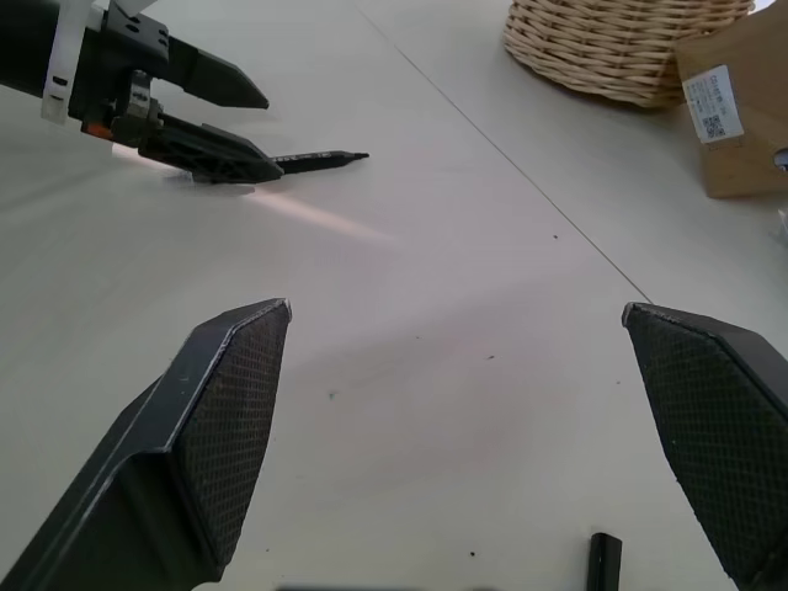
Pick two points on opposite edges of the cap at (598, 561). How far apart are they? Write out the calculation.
True span ≈ 1.2 cm
Edges: (587, 561), (619, 563)
Span in pixels = √((619 − 587)² + (563 − 561)²) = 32 px
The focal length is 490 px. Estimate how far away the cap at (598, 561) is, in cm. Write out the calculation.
Depth = focal length × true span ÷ span in pixels = 490 × 1.2 ÷ 32 = 18.4 cm
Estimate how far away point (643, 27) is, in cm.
38.4
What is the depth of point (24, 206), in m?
0.268
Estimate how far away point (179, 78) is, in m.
0.301
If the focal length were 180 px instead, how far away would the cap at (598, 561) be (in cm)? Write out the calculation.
Depth = focal length × true span ÷ span in pixels = 180 × 1.2 ÷ 32 = 6.8 cm
